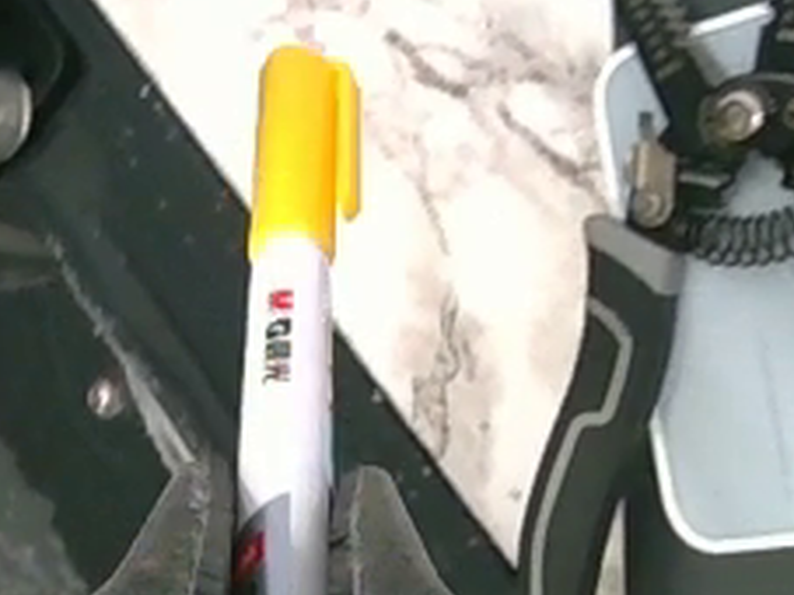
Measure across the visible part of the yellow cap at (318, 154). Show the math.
True size ≈ 1.3 cm
Edges: (255, 150), (356, 157)
Size in the image = √((356 − 255)² + (157 − 150)²) = 101 px
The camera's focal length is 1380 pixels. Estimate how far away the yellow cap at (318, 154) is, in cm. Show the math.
Distance = focal length × true size / size in the image = 1380 × 1.3 / 101 = 17.8 cm
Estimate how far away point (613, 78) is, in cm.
28.1
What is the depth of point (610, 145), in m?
0.281
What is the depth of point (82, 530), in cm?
43.5
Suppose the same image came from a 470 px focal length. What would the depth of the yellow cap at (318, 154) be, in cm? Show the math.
Distance = focal length × true size / size in the image = 470 × 1.3 / 101 = 6.0 cm
